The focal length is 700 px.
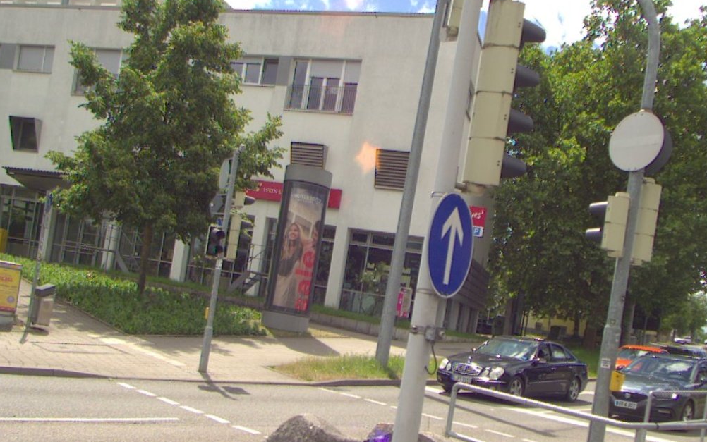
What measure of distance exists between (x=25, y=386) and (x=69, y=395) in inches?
31.6

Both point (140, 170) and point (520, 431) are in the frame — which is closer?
point (520, 431)

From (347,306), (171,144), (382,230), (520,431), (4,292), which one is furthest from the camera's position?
(347,306)

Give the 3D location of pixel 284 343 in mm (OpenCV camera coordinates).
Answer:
(-1847, 3173, 18455)

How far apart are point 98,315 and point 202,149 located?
5.38 metres

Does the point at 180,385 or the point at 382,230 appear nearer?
the point at 180,385

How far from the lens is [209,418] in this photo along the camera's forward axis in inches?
340

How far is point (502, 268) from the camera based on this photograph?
45.5 m

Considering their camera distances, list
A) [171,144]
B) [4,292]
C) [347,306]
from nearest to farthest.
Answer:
[4,292]
[171,144]
[347,306]

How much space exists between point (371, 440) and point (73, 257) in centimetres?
3028

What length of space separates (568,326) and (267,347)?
64498 mm

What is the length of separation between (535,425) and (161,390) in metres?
6.23

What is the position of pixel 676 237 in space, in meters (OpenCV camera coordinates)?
(13.29, 0.74, 28.95)

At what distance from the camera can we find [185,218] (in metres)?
20.0

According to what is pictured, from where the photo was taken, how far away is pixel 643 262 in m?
7.42

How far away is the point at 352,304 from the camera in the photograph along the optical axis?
31.1 metres

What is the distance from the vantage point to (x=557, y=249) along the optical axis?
31.0 metres

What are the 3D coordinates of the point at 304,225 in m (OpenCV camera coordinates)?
(-1.45, 0.17, 20.76)

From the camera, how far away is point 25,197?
4038cm

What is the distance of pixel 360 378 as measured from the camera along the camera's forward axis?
1489 centimetres

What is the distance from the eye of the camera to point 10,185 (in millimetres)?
35148

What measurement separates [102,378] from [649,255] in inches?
333

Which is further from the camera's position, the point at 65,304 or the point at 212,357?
the point at 65,304
